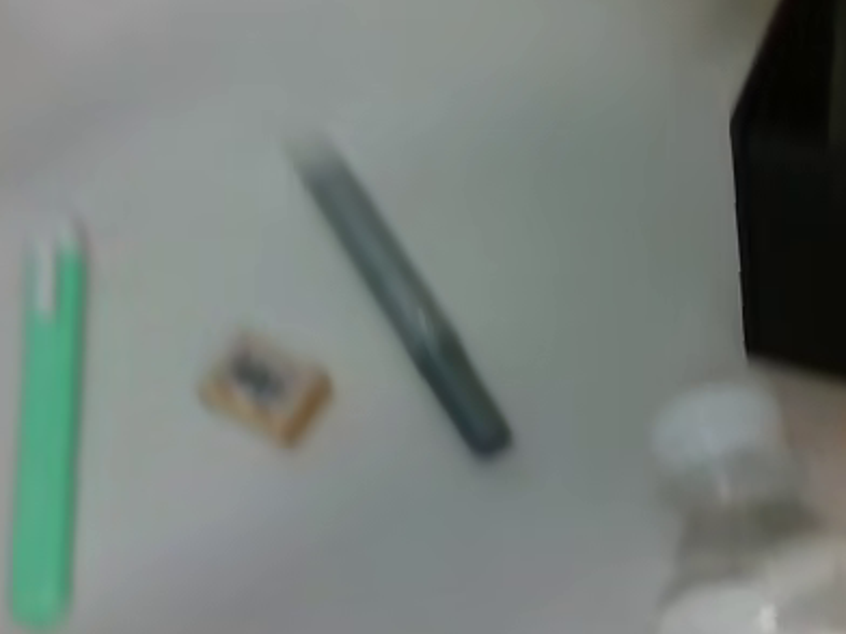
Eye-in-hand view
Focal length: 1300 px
Q1. Would the green stick seen at 44,425 have to move leftward in the picture to reach its centre?
[1] yes
[2] no
A1. 2

Q2. After mirroring the image left-to-right, which would appear higher, the green stick seen at 44,425 or the grey stick seen at 404,307?
[1] the grey stick
[2] the green stick
A2. 1

Q3. Measuring each object's horizontal distance from the right edge of the image, which is closer, the grey stick seen at 404,307 or the eraser?
[1] the eraser
[2] the grey stick
A3. 2

Q4. Name the side of the green stick seen at 44,425 where the eraser is, left or right.
[1] left
[2] right
A4. 2

Q5. If someone viewed this photo upside down, would the green stick seen at 44,425 look higher than the grey stick seen at 404,307 to them?
[1] yes
[2] no
A5. 1

